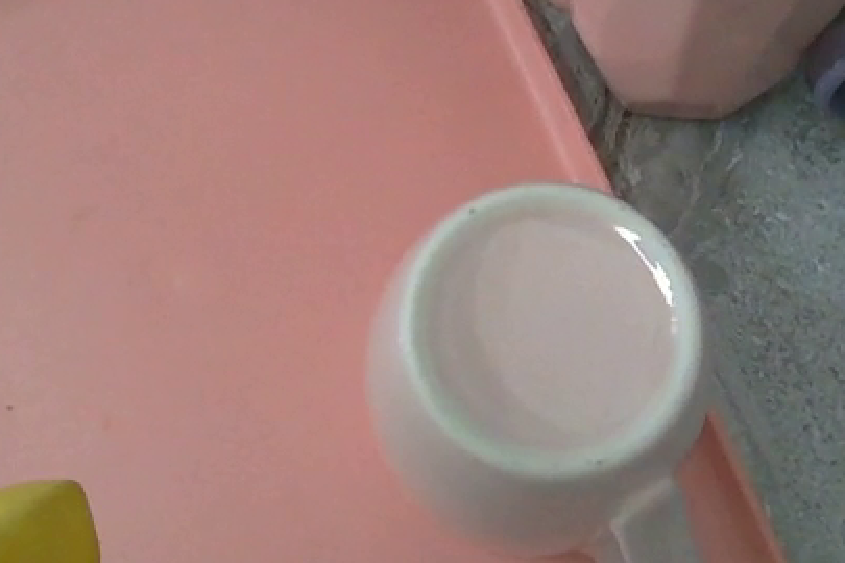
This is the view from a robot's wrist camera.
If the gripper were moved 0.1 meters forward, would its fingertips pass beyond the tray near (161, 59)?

Nope

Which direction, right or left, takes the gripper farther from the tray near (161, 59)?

right

